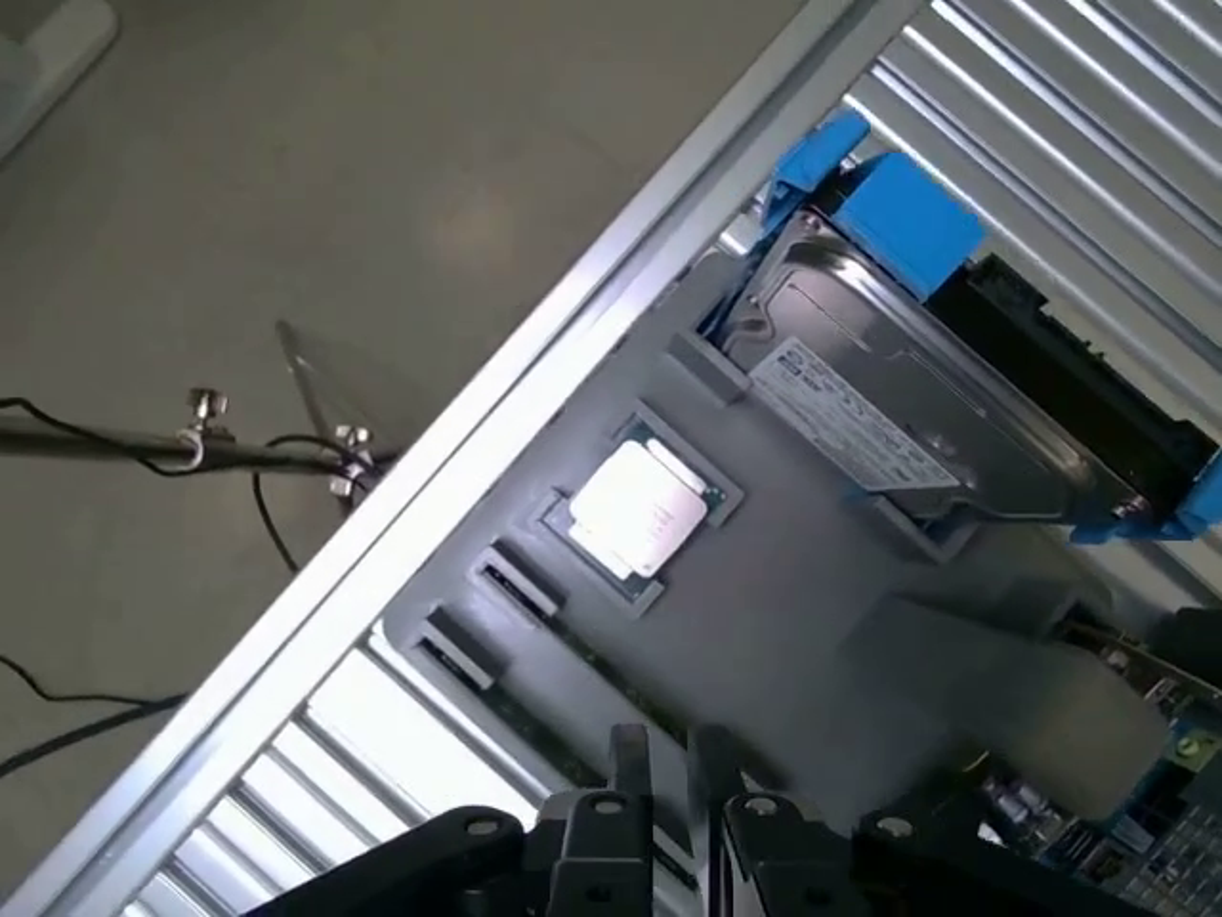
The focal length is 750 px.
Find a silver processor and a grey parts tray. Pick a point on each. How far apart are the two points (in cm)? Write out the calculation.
Silver processor: pixel (648, 507), depth ≈ 28.5 cm
Grey parts tray: pixel (804, 591), depth ≈ 29.6 cm
Difference across the image ≈ 7.1 cm
Depth difference = 29.6 - 28.5 = 1.1 cm
Total distance = sqrt(difference across the image^2 + depth difference^2) = sqrt(7.1^2 + 1.1^2) = 7.2 cm
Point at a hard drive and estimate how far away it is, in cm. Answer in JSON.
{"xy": [917, 402], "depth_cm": 18.1}
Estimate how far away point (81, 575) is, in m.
1.154
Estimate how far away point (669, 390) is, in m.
0.301
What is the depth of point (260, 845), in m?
0.305
